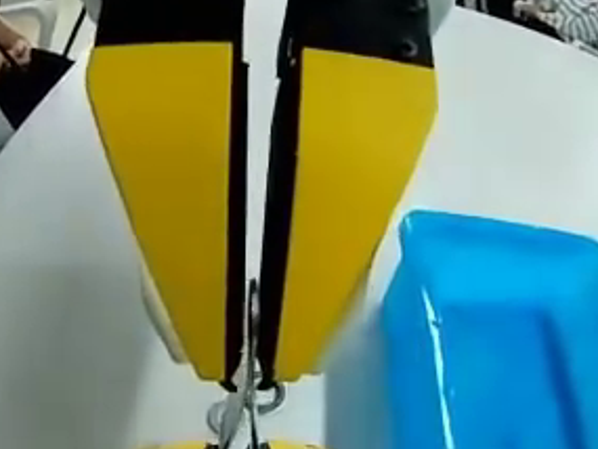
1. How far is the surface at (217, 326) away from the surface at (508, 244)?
174 mm.
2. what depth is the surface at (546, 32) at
1780 mm.
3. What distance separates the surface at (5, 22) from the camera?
764 mm.
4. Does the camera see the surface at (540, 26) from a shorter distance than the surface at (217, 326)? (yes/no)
No.
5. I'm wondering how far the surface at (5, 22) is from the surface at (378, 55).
1062 mm.
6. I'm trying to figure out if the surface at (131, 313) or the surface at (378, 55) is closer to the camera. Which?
The surface at (378, 55).
